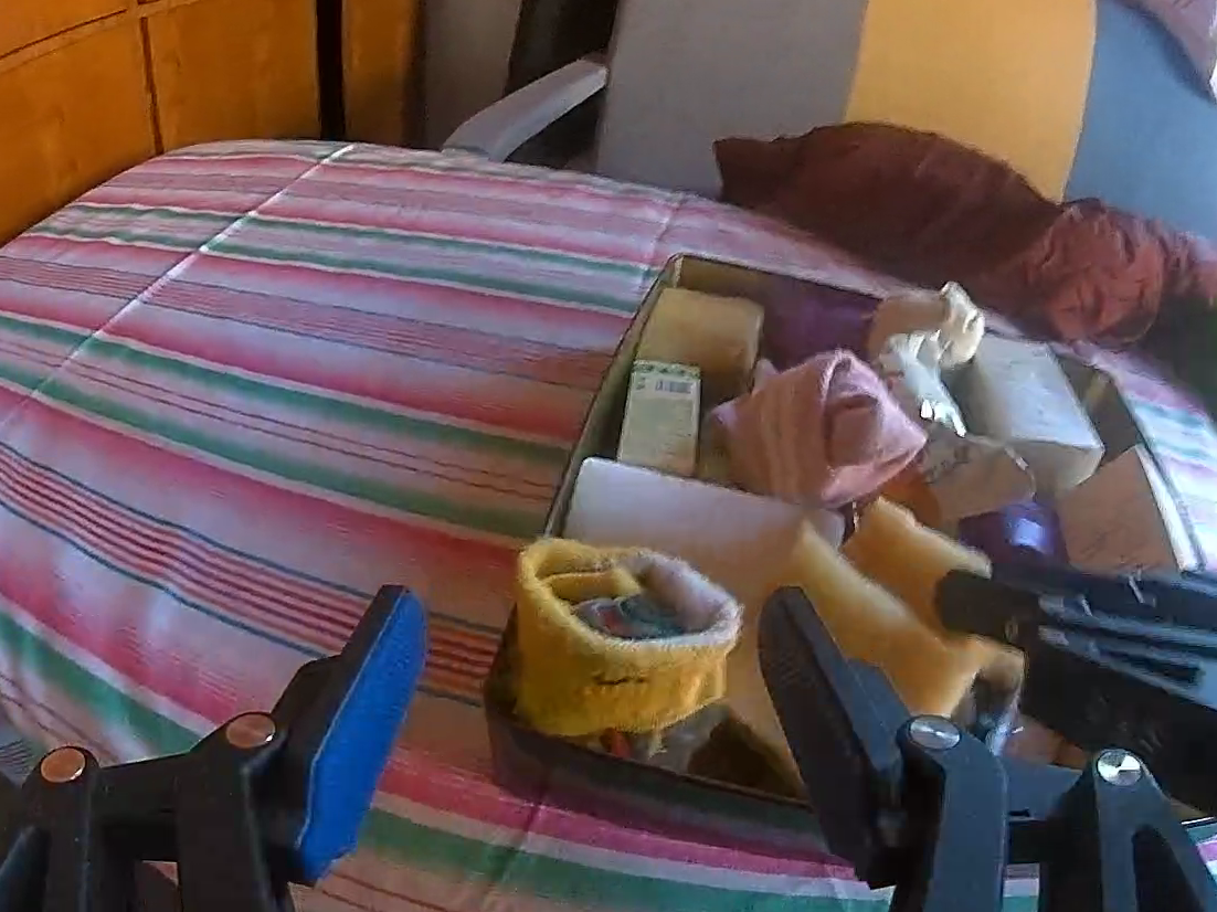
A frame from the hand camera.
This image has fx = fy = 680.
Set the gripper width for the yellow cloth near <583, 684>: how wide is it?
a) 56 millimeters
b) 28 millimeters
a
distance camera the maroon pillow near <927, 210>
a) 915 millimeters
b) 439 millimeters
b
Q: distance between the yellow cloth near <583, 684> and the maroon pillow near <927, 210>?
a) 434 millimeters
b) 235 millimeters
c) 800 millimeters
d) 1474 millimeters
a
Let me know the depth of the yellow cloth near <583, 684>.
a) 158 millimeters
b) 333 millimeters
a
